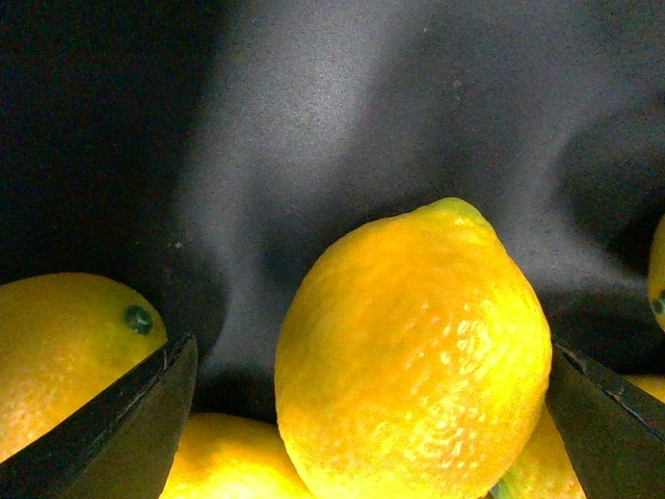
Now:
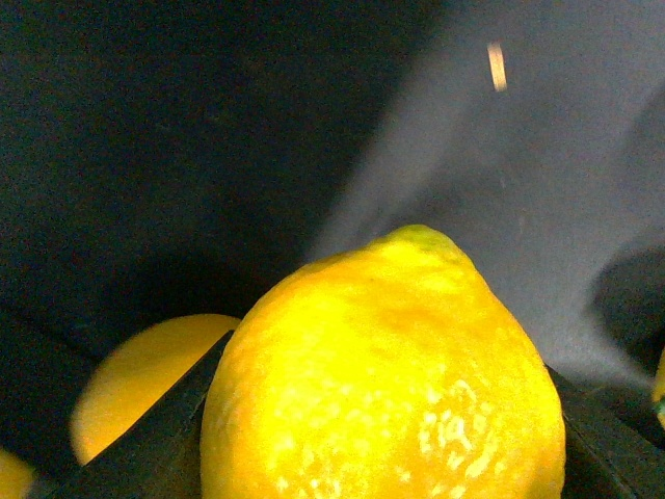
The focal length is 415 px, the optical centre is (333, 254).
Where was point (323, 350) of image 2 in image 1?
moved
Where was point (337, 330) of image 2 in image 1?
moved
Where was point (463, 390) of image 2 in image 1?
moved
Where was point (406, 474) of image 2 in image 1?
moved
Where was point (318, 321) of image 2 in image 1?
moved
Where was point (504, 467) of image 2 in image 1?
moved
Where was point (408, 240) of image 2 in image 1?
moved
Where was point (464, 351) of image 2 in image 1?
moved
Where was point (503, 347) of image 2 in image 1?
on the gripper
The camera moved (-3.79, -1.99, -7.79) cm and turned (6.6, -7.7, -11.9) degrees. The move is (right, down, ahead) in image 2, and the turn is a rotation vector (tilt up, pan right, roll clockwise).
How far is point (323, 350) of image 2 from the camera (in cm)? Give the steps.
Same point in image 1: it moved, so can't triangulate
Depth ~ 6.1 cm
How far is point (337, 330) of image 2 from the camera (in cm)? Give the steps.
Same point in image 1: it moved, so can't triangulate
Depth ~ 6.2 cm
